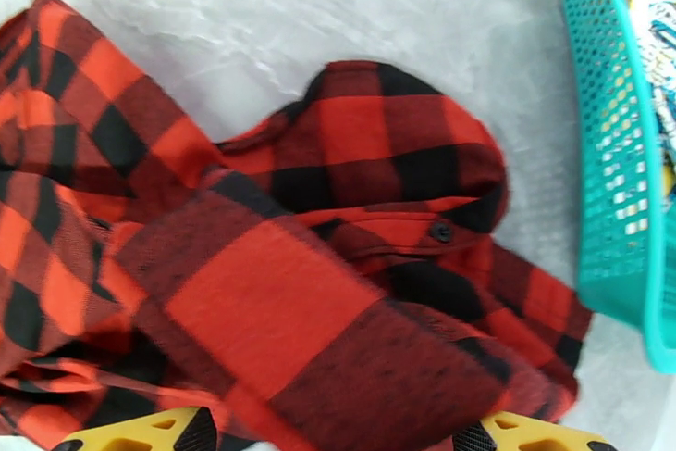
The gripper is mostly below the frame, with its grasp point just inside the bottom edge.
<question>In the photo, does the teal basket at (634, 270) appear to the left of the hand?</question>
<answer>No</answer>
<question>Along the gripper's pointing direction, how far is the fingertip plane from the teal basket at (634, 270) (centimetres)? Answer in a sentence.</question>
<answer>The approach depth from the fingertips to the teal basket at (634, 270) is about 7.1 cm.</answer>
